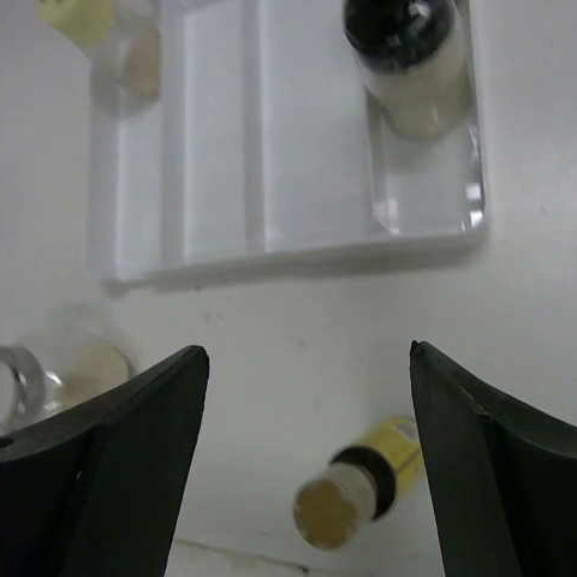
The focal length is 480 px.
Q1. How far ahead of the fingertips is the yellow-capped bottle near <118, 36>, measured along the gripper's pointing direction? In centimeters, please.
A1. 32.4 cm.

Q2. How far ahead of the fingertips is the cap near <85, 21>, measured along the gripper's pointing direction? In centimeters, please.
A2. 30.9 cm.

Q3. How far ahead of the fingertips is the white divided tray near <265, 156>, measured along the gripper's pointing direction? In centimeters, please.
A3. 25.9 cm.

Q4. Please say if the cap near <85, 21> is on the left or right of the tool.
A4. Left.

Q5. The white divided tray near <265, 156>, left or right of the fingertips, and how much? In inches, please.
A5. 1.7 in to the left.

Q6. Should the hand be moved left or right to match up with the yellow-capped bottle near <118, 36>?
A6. Left.

